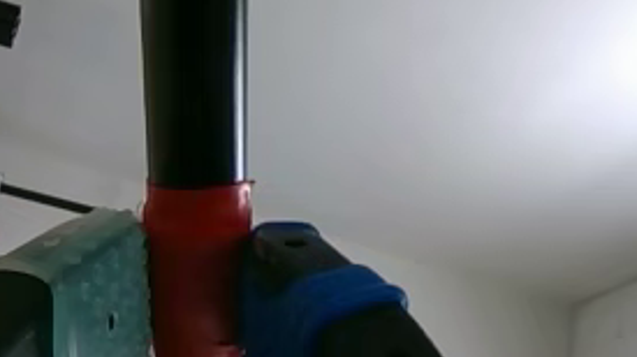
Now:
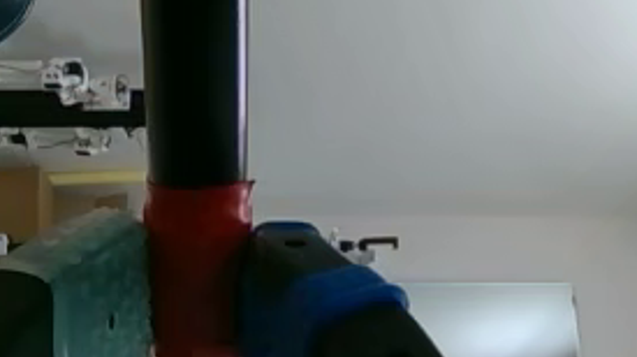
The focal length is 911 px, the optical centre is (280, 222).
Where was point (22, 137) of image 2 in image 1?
out of view
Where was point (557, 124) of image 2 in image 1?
[398, 160]
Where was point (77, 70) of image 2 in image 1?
out of view
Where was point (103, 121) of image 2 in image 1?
out of view
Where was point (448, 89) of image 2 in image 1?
[306, 95]
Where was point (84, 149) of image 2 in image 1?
out of view
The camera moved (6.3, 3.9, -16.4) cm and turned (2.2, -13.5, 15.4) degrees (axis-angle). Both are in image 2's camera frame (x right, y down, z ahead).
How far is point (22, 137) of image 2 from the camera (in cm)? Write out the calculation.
In image 1: out of view, so can't triangulate
Depth: about 217.6 cm
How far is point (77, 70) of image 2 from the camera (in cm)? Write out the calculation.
In image 1: out of view, so can't triangulate
Depth: about 191.1 cm
